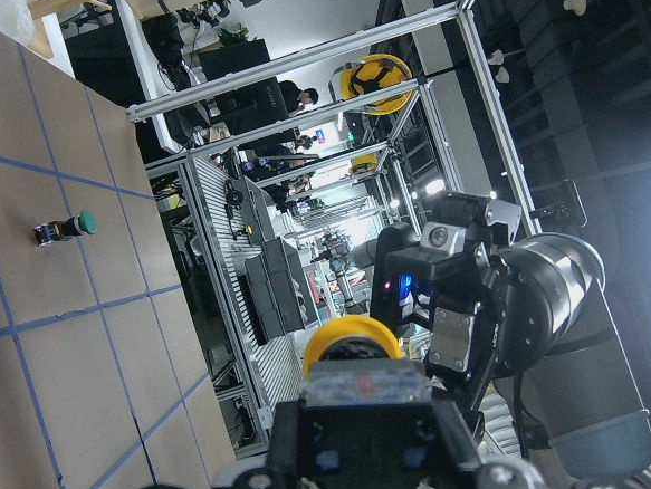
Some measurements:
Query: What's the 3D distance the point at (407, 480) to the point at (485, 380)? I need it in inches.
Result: 5.6 inches.
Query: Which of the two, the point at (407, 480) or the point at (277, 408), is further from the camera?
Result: The point at (277, 408).
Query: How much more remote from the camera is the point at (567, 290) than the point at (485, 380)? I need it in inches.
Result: 3.1 inches.
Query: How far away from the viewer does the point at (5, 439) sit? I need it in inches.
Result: 23.0 inches.
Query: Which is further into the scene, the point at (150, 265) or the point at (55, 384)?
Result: The point at (150, 265).
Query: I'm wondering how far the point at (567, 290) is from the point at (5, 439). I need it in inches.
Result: 23.9 inches.
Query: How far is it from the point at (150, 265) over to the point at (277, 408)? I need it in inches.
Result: 43.2 inches.
